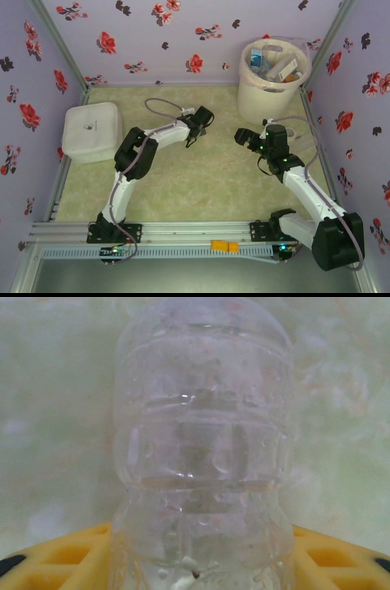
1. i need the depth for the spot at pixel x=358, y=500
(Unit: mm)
Around 123 mm
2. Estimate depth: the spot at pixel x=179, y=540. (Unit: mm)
Around 65 mm
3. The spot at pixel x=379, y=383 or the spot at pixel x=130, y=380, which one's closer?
The spot at pixel x=130, y=380
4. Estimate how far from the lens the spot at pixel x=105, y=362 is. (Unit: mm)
Around 119 mm
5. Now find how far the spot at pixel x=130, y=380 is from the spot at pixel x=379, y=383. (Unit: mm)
Around 138 mm
